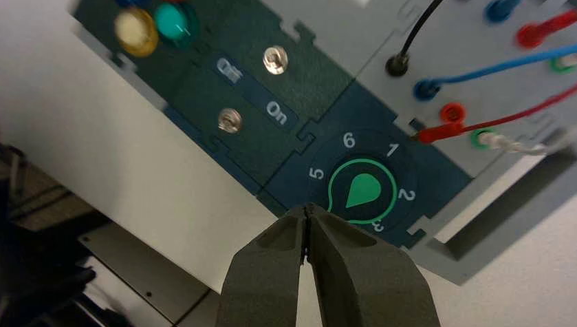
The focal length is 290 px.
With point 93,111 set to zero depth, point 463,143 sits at -15.6 centimetres.
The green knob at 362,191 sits 18.3 centimetres from the camera.
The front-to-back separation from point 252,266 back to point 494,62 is 9.7 centimetres.
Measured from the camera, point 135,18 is 20.7 centimetres away.
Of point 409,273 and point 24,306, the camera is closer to point 409,273.
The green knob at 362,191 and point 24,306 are 36.4 centimetres apart.
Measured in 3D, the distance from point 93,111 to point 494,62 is 38.9 centimetres.
